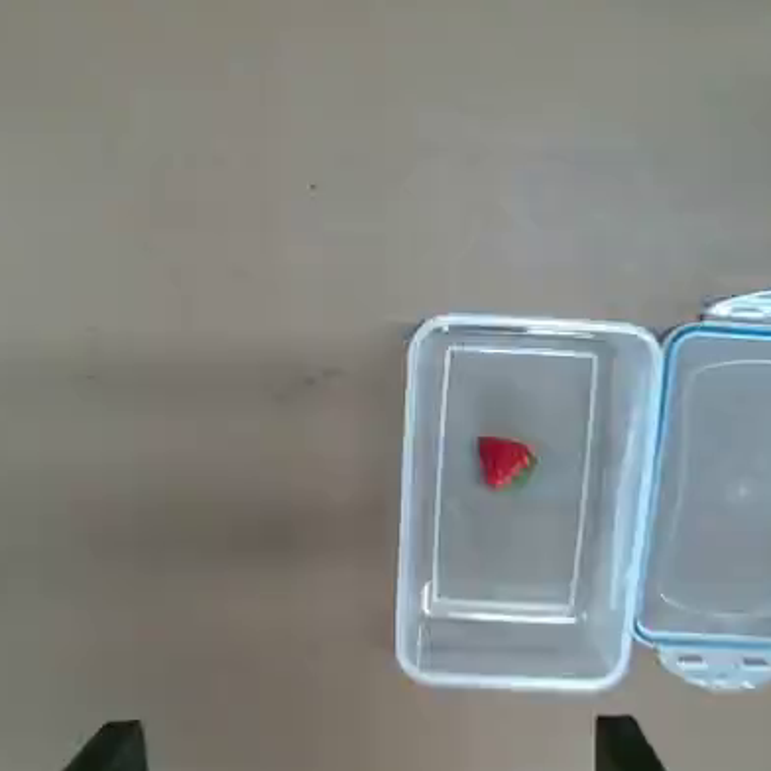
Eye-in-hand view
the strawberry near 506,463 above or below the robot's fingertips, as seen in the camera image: above
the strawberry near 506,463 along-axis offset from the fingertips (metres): 0.310
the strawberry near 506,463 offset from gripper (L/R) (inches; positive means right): 2.4
